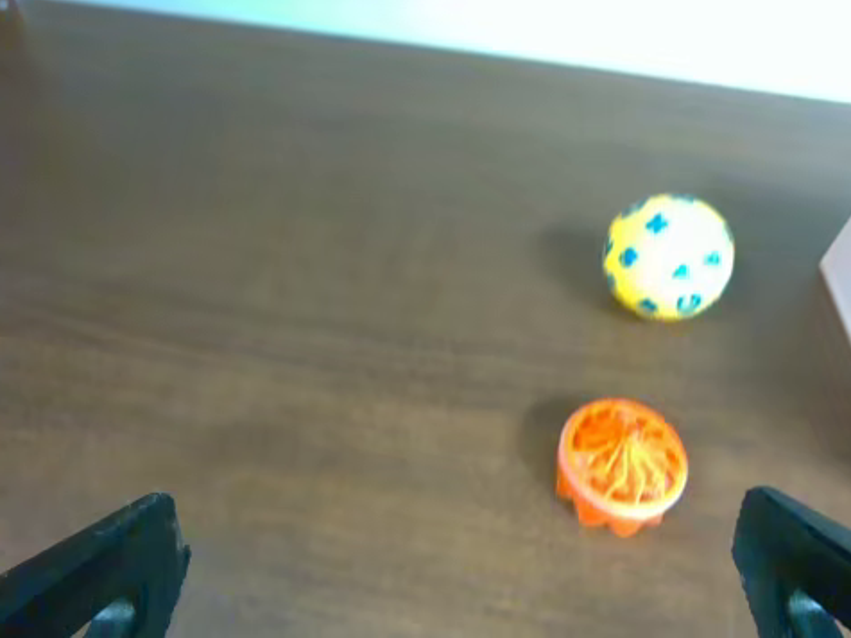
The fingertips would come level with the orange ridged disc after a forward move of 108 mm.
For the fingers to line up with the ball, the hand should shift 99 mm to the right.
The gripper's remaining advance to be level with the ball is 198 mm.
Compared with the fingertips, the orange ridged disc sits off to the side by 62 mm to the right.
